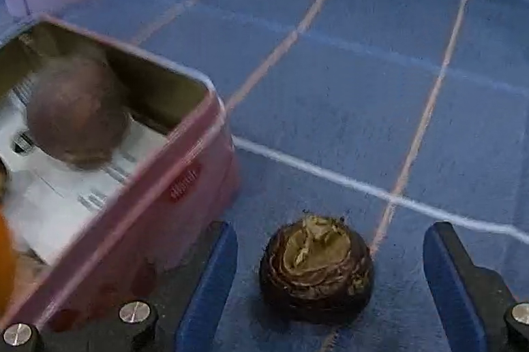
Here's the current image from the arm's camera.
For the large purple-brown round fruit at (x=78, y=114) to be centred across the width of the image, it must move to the right.
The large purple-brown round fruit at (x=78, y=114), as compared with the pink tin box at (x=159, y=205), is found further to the left in the image.
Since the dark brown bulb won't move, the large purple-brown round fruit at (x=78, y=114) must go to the right in the image to meet it.
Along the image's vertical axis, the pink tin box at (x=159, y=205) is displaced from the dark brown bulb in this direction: up.
